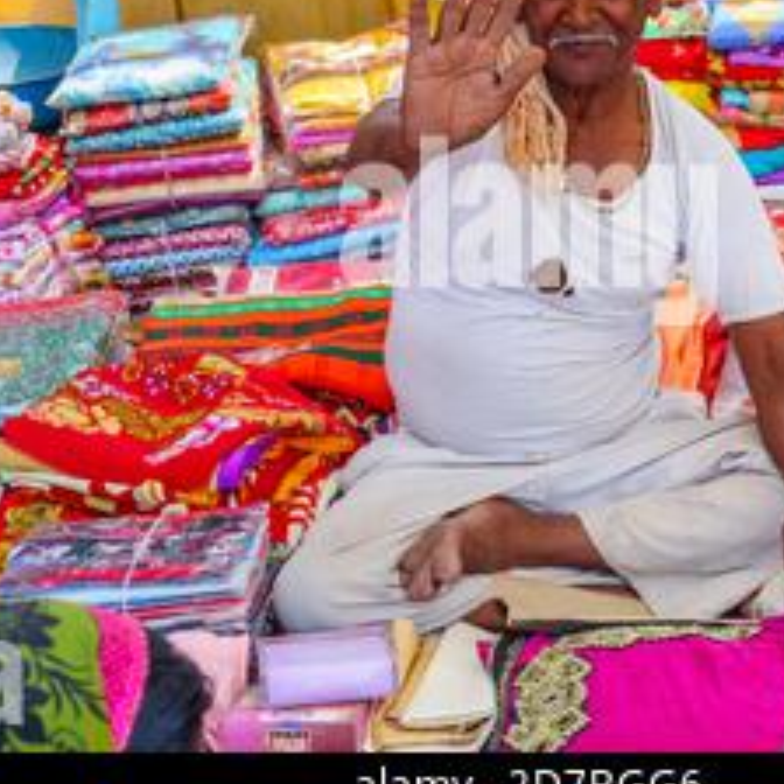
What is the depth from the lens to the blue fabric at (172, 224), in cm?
431.2
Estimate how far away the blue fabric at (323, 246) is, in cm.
431.2
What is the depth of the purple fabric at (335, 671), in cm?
268.2
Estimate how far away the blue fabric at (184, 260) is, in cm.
431.6
